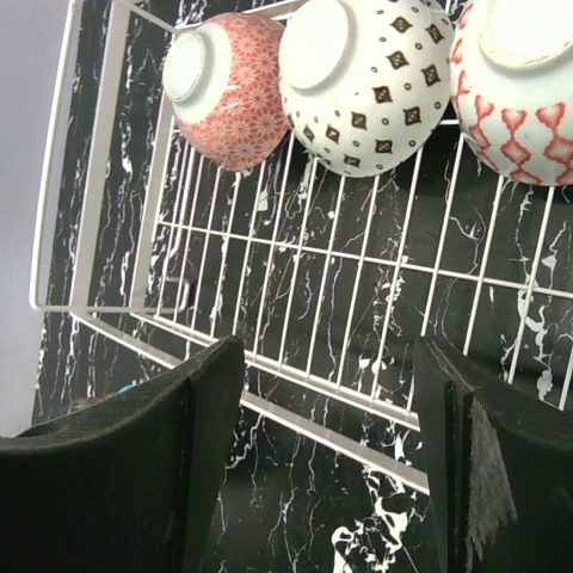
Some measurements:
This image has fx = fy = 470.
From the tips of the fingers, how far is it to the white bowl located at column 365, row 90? Roughly 0.156 m
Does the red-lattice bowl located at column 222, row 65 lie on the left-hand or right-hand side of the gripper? Left
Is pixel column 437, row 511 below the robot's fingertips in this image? Yes
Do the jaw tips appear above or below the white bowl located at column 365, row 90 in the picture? Below
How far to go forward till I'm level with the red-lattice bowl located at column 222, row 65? Roughly 0.230 m
